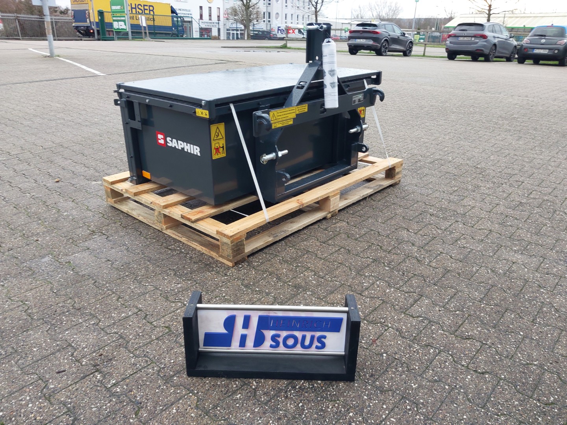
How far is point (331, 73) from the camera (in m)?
2.362
